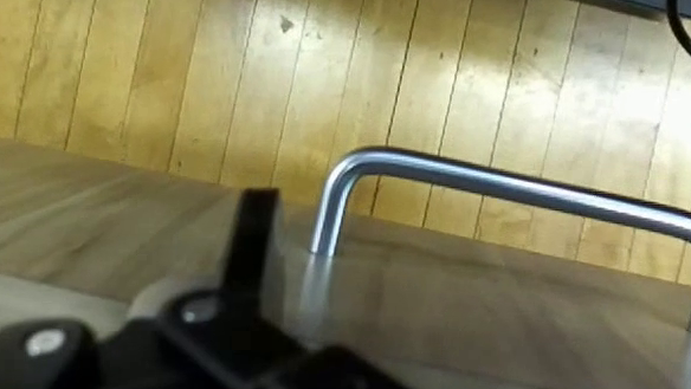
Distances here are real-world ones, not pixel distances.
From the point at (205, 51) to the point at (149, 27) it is 5.9 centimetres.
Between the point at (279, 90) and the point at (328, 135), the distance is 6.7 centimetres.
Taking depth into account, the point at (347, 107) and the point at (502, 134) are 16.5 centimetres apart.
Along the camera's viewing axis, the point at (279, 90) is 87.2 centimetres out.
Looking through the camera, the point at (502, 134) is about 90.0 centimetres away.
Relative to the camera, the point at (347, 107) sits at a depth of 88.0 centimetres.
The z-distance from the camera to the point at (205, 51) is 85.8 centimetres.
